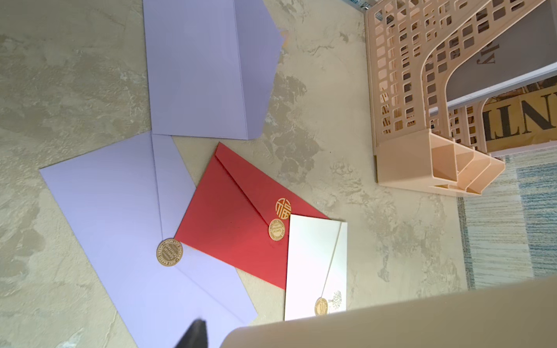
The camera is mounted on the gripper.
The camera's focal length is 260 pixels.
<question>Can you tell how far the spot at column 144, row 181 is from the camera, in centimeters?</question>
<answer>approximately 24.4 centimetres</answer>
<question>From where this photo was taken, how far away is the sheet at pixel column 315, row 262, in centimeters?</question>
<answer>approximately 35.0 centimetres</answer>
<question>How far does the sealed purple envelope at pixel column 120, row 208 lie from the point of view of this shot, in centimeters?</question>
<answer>approximately 22.9 centimetres</answer>
